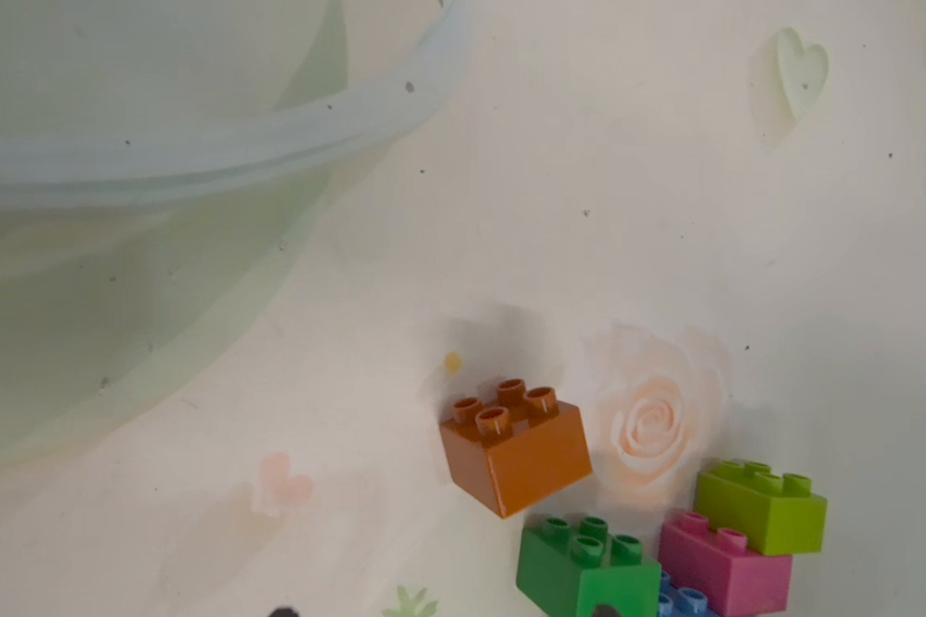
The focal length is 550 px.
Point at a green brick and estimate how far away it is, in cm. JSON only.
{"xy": [582, 568], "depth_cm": 16.7}
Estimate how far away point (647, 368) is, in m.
0.213
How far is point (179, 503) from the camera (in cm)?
14.7
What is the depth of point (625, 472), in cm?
21.1
